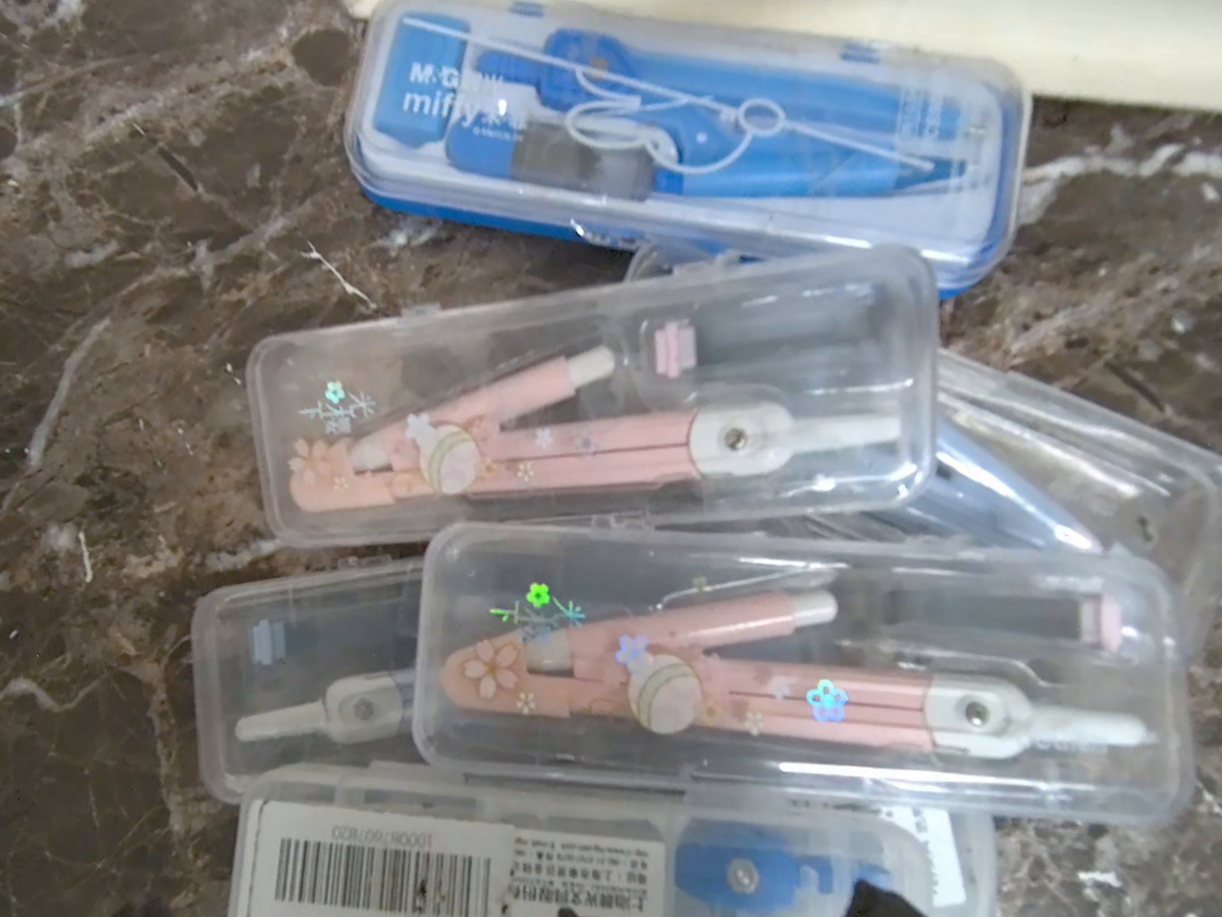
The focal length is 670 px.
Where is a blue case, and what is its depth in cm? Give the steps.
Pixel: (561, 120)
Edges: (357, 88), (1016, 185)
Span in pixels = √((1016 - 357)² + (185 - 88)²) = 666 px
Physical span ≈ 15.6 cm
Depth = focal length · physical span / span in pixels = 670 · 15.6 / 666 = 15.7 cm
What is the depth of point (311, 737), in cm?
14.8
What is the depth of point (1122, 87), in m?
0.161
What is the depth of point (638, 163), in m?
0.159
